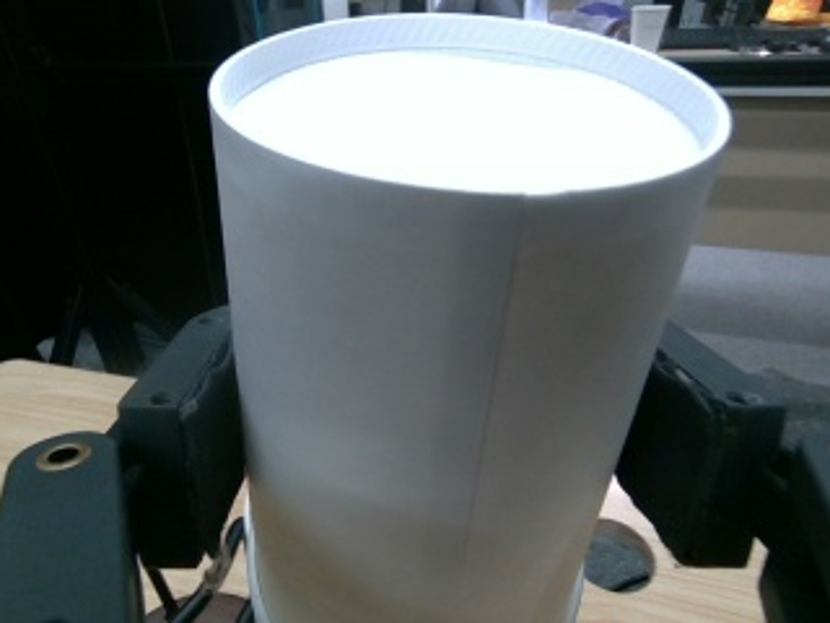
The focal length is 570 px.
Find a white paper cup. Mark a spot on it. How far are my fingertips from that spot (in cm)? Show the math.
Where the fingertips would meet: at (421, 344), depth ≈ 11.2 cm
White paper cup: at (444, 221), depth ≈ 4.6 cm
Forward = object depth − fingertip depth = 4.6 − 11.2 = -6.6 cm
Right of the fingertips ≈ -0.3 cm
Down from the fingertips ≈ -1.4 cm
Straight-line distance = √(forward² + right² + down²) = √((-6.6)² + (-0.3)² + (-1.4)²) = 6.8 cm
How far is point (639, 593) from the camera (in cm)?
31.3
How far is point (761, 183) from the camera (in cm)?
123.7
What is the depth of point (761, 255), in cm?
195.9
